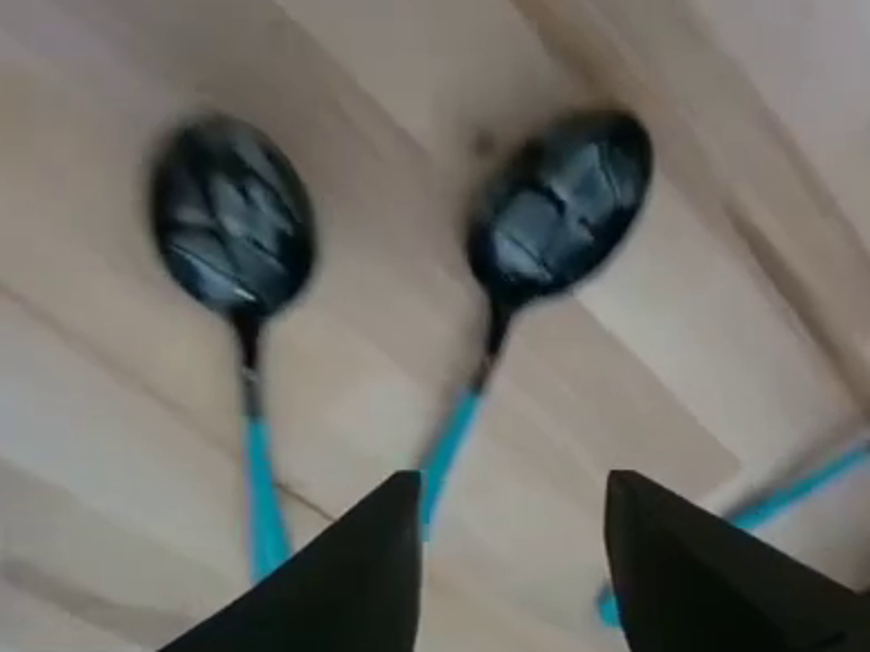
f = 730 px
Across and up/down, how far is the dark spoon at (232, 219) from where the TCP is pointing? Measure in cm.
Answer: left: 5.6 centimeters, up: 3.5 centimeters
What advance is still needed to bring the fingertips level with the dark spoon at (232, 219)? Measure in cm.
Answer: 5.1 centimeters
By how much, and which way, is the teal handle at (776, 502) off to the side of the gripper? Measure in cm.
Answer: right: 8.4 centimeters
how far is the teal handle at (776, 502) in front of gripper along the direction its pointing
Measure in cm.
Answer: 9.7 centimeters
